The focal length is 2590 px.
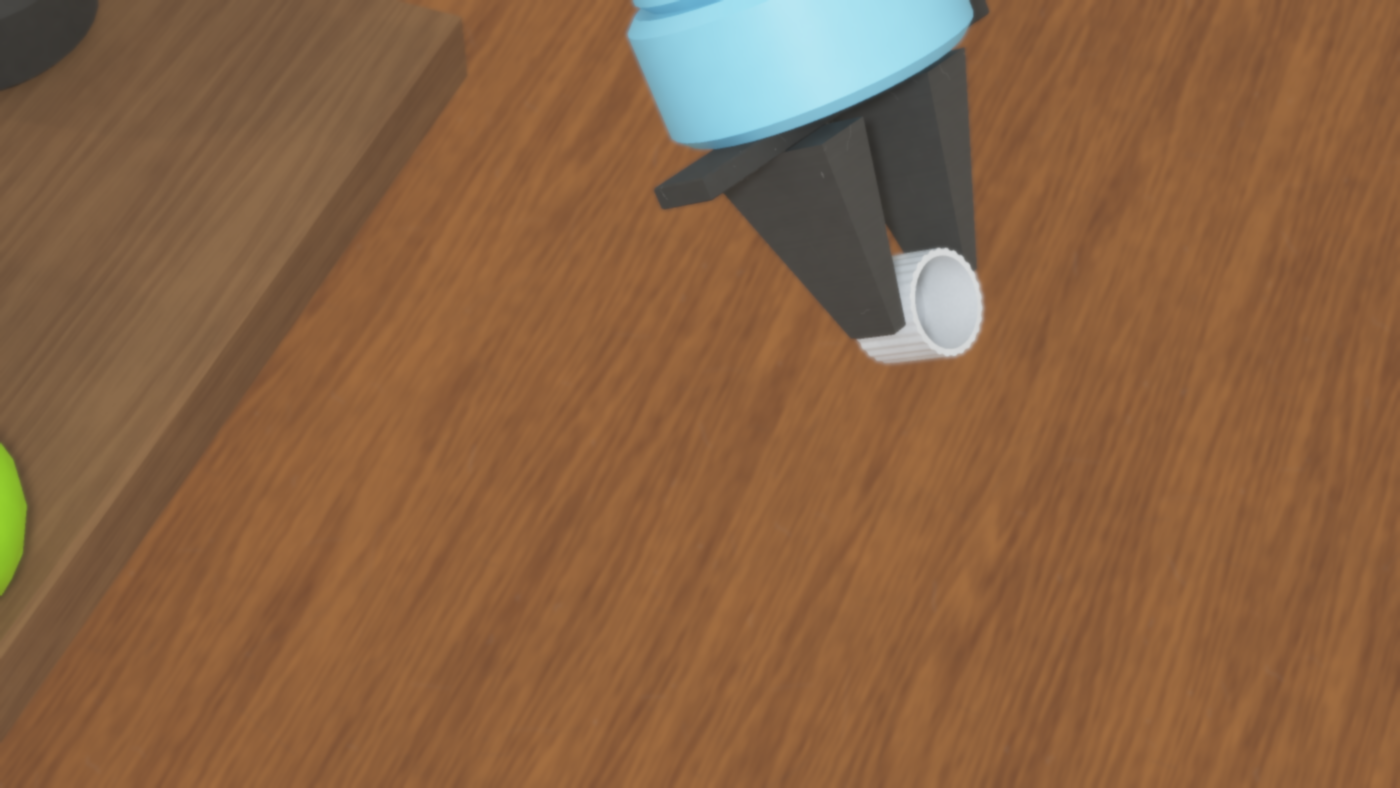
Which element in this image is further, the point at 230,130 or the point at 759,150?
the point at 230,130

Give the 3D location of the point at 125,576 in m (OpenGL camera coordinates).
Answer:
(-0.389, -0.124, -1.756)

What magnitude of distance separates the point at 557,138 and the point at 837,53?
146.5cm

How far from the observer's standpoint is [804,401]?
186.0 cm

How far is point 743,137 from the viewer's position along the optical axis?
61.6 cm

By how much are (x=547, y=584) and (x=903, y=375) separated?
1.033 ft

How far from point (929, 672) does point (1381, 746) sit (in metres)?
0.290

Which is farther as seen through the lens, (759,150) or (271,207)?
(271,207)

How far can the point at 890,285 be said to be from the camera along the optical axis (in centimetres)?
64.0

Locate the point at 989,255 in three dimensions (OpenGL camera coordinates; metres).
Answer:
(0.219, 0.105, -1.960)

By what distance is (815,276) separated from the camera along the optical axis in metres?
0.646

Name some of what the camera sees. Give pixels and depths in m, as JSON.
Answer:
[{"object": "cap", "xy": [931, 308], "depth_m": 0.674}]

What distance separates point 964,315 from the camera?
26.18 inches

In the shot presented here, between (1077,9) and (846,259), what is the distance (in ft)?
5.167

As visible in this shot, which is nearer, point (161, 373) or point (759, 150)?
point (759, 150)

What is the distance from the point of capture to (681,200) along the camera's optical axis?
61.0 cm

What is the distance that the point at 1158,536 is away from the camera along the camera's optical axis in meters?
1.771

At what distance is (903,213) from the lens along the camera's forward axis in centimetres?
66.8
